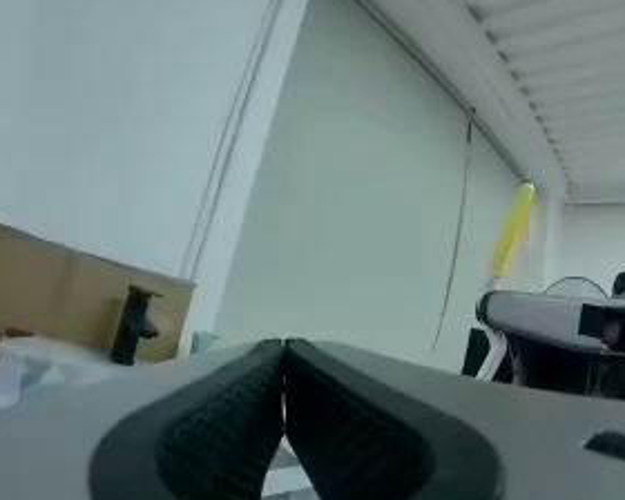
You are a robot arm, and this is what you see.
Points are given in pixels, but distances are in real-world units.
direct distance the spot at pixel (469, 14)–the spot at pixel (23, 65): 2.54 meters
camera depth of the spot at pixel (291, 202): 1.35 meters
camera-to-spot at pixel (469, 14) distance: 1.87 meters
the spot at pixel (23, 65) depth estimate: 0.54 meters
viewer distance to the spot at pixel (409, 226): 1.97 meters
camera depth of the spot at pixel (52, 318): 0.65 meters
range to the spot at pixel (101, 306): 0.72 meters
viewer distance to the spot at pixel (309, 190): 1.41 meters
